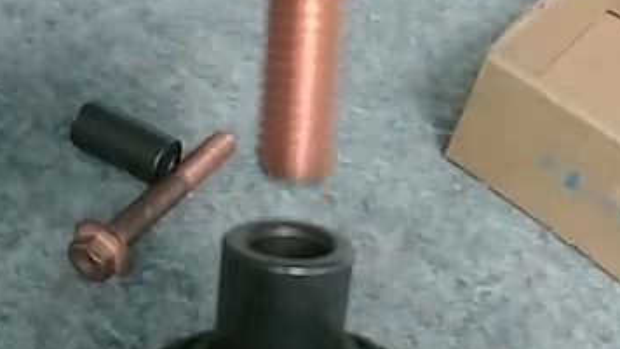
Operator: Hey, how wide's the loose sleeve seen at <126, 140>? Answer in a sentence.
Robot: The true width of the loose sleeve seen at <126, 140> is 18 millimeters.
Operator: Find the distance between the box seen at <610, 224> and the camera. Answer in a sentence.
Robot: Looking through the camera, the box seen at <610, 224> is about 267 millimeters away.
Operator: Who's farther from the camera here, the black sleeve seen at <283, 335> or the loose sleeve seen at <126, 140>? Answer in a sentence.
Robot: Between the black sleeve seen at <283, 335> and the loose sleeve seen at <126, 140>, the greater distance from the camera belongs to the loose sleeve.
